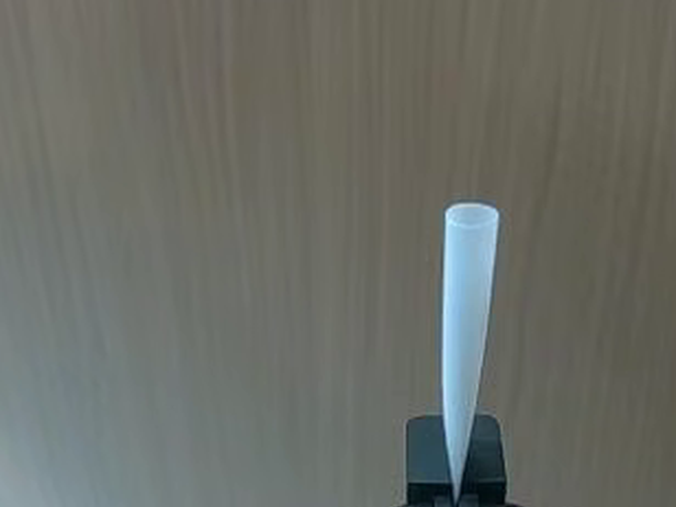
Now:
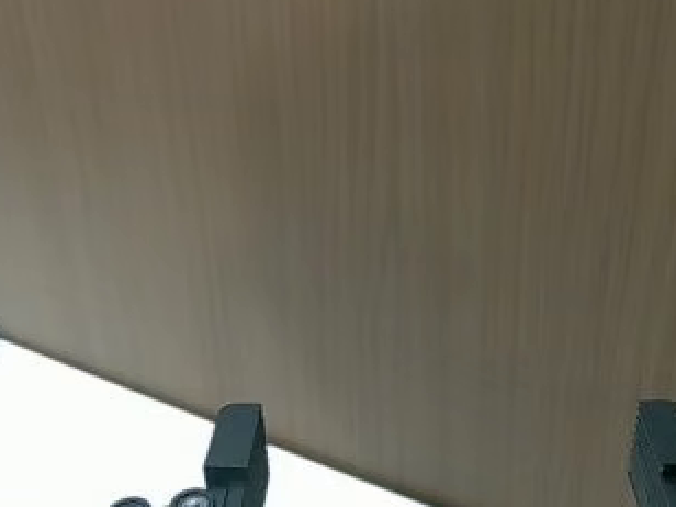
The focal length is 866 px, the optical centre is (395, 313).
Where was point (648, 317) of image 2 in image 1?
[337, 450]
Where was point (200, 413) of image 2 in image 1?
out of view
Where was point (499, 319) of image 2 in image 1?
[207, 444]
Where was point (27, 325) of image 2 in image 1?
out of view
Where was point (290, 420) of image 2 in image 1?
out of view
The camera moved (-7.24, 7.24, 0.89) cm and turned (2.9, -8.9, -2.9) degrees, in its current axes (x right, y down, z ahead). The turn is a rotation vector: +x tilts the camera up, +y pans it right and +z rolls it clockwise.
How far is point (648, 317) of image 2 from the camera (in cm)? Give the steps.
Match in image 1: (337, 450)
Lens distortion: small
With the camera's turn undone = (337, 450) rotated by (-2.9, 8.9, 2.9) degrees = (464, 496)
Disparity in x = 464 - 648 = -184 px
Pixels from centre = 464 - 395 = 69 px
Depth = (focal length * move right - pixels from centre * move ahead) / disparity = (866 * (-7.24) - 69 * 0.89) / (-184) = (-6269.84 - 61.41) / (-184) = -6331.25 / (-184) = 34.4 cm
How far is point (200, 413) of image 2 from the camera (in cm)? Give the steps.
Match in image 1: out of view, so can't triangulate
Depth ≈ 51.8 cm
